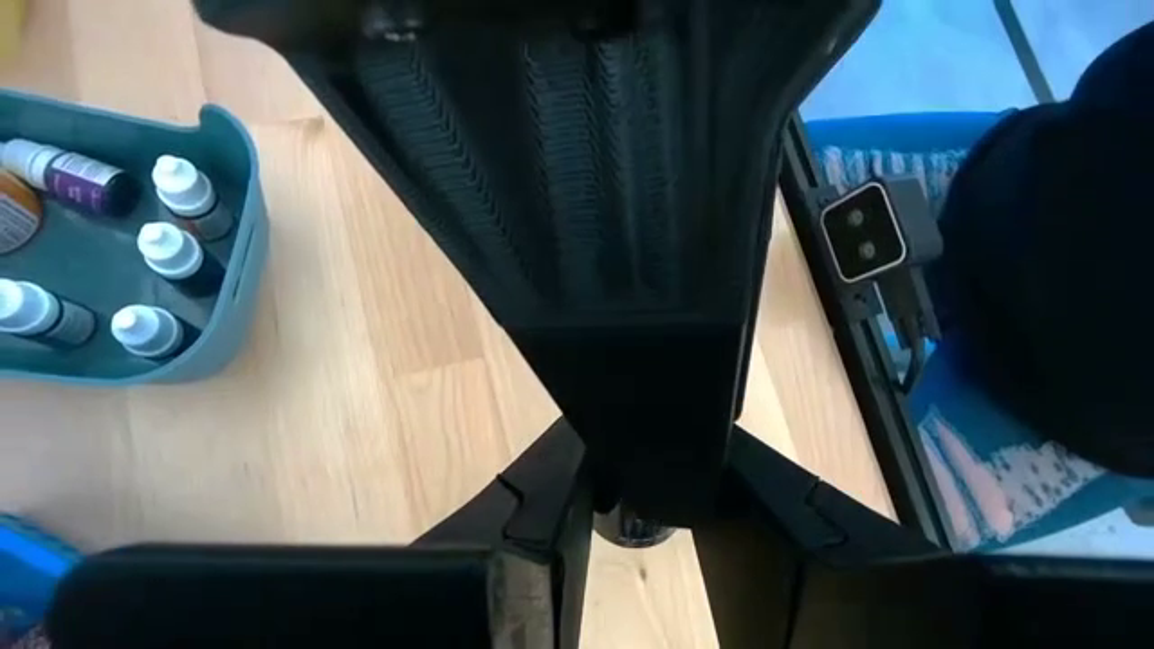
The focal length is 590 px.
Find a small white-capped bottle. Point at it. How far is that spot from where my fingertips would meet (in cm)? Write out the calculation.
Where the fingertips would meet: at (636, 433), depth ~ 11.0 cm
Small white-capped bottle: at (42, 318), depth ~ 20.0 cm
Ahead = object depth - fingertip depth = 20.0 - 11.0 = 9.0 cm
Right of the fingertips ~ -19.7 cm
Down from the fingertips ~ -2.3 cm
Straight-line distance = sqrt(ahead**2 + right**2 + down**2) = sqrt(9.0**2 + (-19.7)**2 + (-2.3)**2) = 21.8 cm
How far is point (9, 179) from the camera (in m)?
0.217
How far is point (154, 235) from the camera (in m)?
0.207
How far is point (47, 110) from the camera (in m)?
0.219
